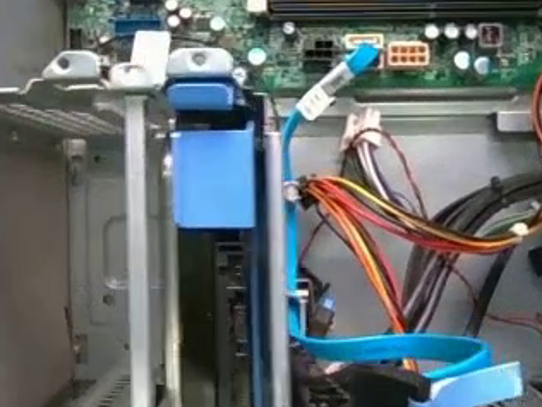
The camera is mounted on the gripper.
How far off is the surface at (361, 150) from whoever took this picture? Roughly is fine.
32 cm.
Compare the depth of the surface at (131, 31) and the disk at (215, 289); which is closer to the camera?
The disk at (215, 289).
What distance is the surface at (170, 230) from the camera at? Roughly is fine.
19 cm.
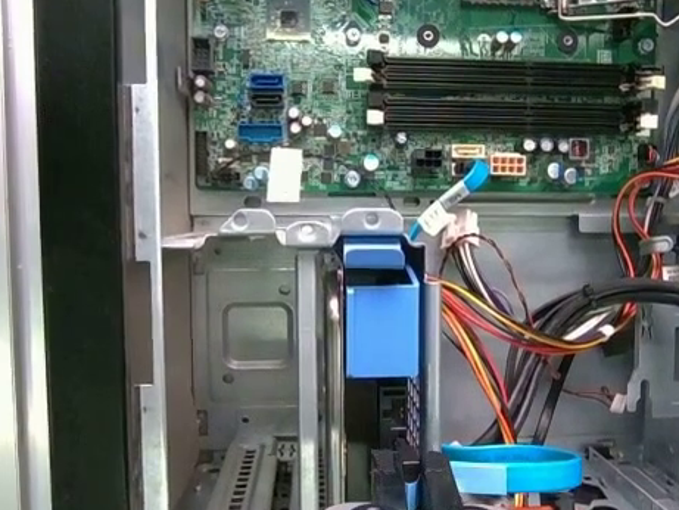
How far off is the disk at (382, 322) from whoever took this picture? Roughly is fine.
17 cm.
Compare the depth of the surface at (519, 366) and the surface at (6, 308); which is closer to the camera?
The surface at (519, 366).
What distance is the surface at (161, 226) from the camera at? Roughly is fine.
15 cm.
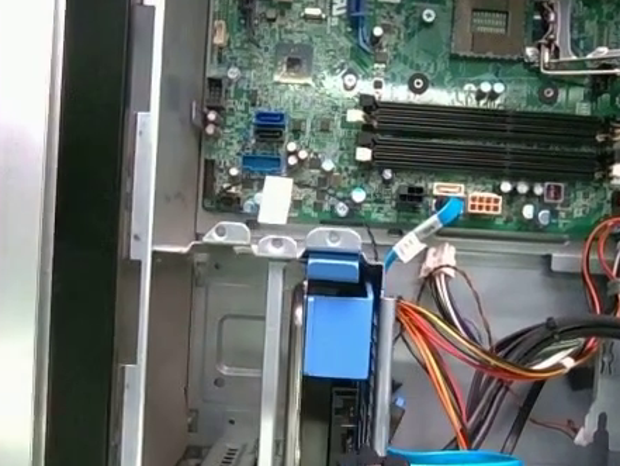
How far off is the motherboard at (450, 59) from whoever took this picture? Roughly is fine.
32 cm.
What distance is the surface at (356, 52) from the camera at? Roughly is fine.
32 cm.
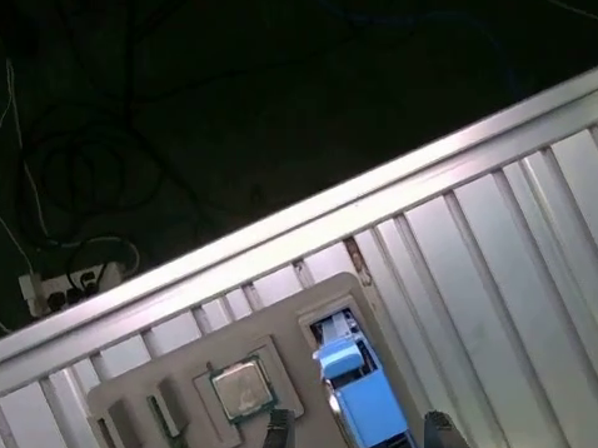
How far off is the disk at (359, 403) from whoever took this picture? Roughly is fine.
19 cm.
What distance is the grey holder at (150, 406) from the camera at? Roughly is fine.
32 cm.
